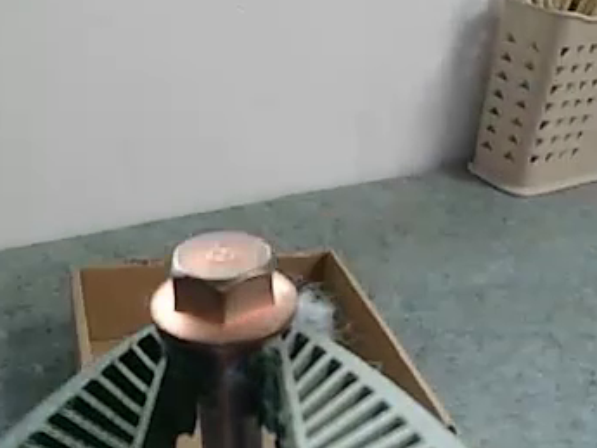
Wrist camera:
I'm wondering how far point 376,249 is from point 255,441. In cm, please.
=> About 45.6 centimetres apart.
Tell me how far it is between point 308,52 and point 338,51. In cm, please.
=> roughly 2.7 centimetres
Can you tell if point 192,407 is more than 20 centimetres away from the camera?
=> No
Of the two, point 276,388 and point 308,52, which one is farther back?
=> Farther: point 308,52
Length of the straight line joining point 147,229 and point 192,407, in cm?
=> Approximately 45.4 centimetres.
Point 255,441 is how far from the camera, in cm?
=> 11.6 centimetres.
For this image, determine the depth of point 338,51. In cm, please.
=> About 59.0 centimetres.
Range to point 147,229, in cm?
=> Depth: 55.9 centimetres.
